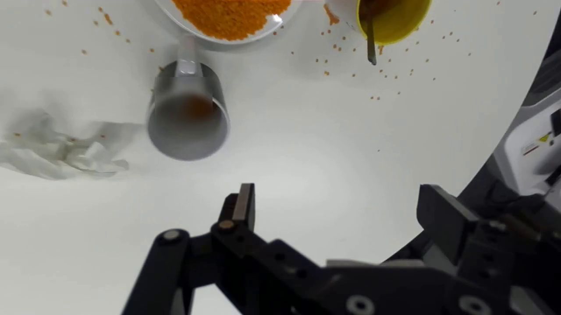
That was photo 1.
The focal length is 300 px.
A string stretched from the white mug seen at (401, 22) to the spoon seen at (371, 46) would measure 6.2 centimeters.
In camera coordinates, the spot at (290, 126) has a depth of 46.7 centimeters.
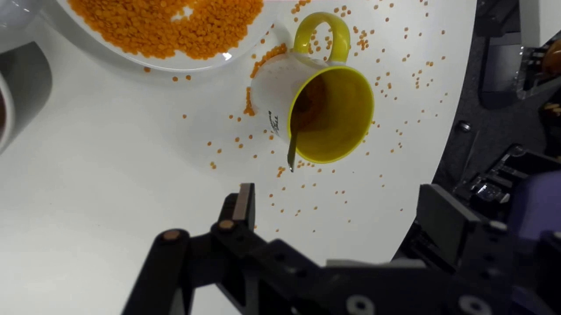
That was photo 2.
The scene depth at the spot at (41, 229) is 27.4 centimeters.
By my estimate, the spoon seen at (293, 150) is 22.8 centimeters from the camera.
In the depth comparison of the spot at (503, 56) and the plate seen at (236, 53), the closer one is the plate seen at (236, 53).
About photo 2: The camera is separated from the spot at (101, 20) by 22.0 centimeters.
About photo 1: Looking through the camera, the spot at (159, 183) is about 47.3 centimeters away.
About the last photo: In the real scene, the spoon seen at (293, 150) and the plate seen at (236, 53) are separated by 11.0 centimeters, point to point.
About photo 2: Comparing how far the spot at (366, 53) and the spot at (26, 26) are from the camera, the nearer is the spot at (26, 26).
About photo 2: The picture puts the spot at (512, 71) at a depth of 145.3 centimeters.
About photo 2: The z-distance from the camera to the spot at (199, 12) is 25.2 centimeters.
